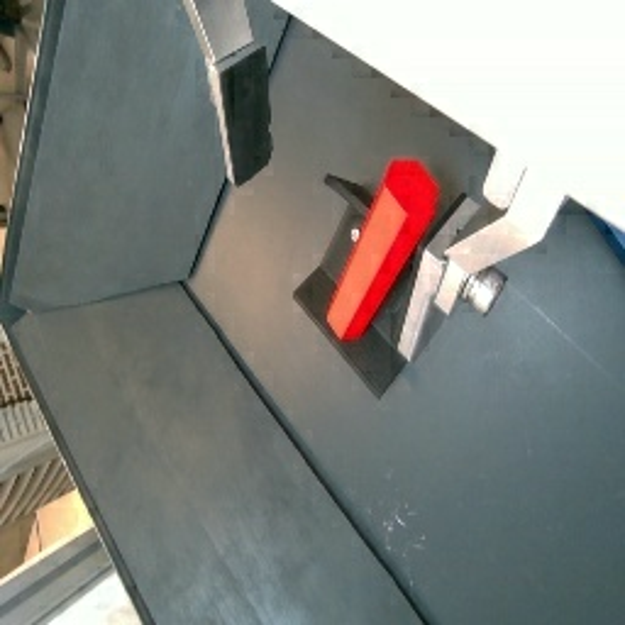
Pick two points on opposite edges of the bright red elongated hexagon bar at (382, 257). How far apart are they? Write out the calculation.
True size ≈ 14.8 cm
Endpoints: (348, 338), (422, 165)
Apparent size = sqrt((422 - 348)^2 + (338 - 165)^2) = 188 px
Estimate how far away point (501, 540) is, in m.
0.350
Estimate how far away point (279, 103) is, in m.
0.432
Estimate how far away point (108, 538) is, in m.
0.423
